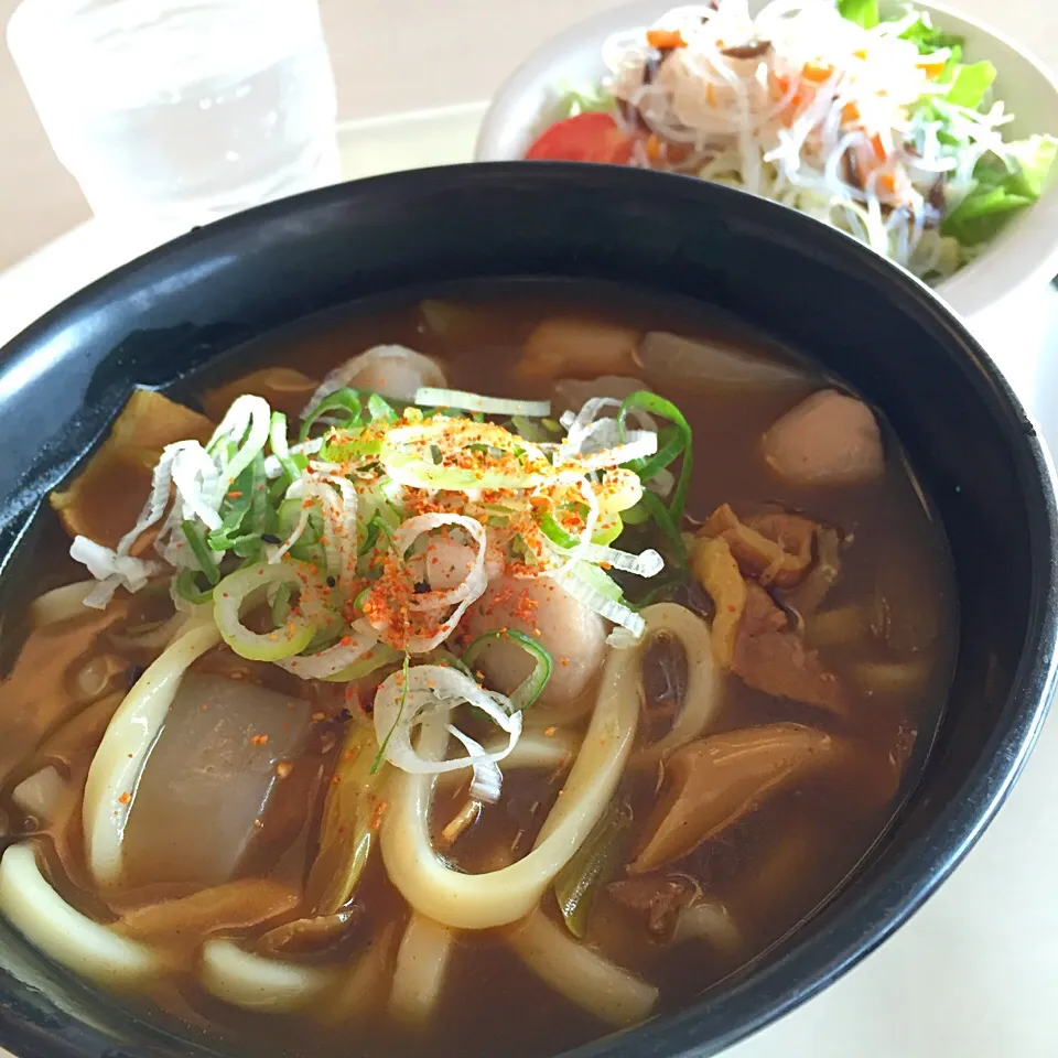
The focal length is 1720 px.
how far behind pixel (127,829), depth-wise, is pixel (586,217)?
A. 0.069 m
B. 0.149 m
A
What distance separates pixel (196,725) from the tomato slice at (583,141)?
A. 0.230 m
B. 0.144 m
A
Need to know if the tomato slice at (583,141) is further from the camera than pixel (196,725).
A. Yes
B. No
A
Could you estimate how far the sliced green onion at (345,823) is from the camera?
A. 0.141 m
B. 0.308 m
B
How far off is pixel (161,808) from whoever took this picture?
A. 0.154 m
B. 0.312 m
B
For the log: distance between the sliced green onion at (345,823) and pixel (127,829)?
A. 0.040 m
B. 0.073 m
A
